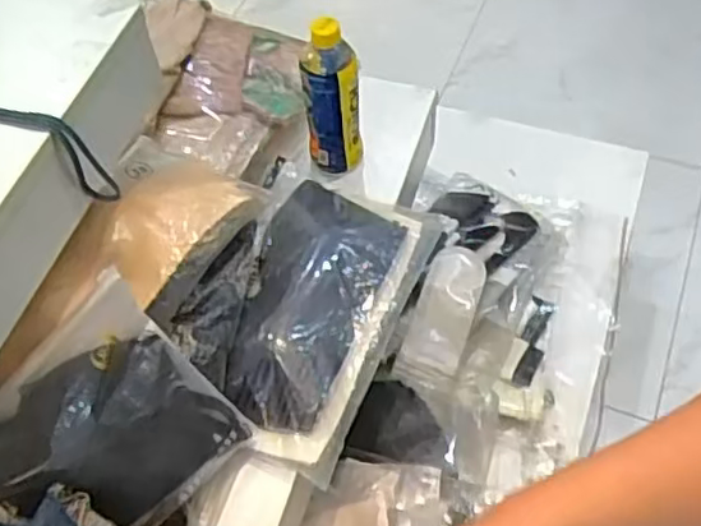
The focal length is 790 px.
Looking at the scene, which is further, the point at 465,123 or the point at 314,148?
the point at 465,123

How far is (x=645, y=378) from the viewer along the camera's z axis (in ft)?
4.80

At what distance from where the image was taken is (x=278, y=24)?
6.746ft

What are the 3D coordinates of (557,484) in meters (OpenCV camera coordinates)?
(0.095, 0.101, 0.366)

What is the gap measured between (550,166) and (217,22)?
0.59 meters

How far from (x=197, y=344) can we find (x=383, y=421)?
317 mm

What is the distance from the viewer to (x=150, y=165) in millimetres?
871

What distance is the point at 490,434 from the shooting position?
3.411 ft

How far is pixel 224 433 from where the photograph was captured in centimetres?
74.4

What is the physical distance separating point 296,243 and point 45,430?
1.069 feet

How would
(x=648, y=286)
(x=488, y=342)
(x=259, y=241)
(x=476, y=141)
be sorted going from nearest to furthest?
1. (x=259, y=241)
2. (x=488, y=342)
3. (x=476, y=141)
4. (x=648, y=286)

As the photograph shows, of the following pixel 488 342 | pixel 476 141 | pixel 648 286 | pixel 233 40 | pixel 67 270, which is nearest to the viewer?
pixel 67 270

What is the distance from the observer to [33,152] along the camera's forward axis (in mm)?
620

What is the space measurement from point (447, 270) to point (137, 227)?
49.0 cm

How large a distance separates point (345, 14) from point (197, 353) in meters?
1.43

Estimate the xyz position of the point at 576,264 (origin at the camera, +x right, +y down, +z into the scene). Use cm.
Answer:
(34.2, 0.3, 121.0)

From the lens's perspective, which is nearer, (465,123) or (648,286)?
(465,123)

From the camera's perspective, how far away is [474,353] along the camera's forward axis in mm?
1077

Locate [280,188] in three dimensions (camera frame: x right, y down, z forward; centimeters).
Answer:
(-8.3, -8.8, 93.6)

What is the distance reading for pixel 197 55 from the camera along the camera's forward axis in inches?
37.61

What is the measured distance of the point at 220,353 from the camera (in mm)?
778

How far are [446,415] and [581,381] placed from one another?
0.21 metres

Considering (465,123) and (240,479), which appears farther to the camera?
(465,123)
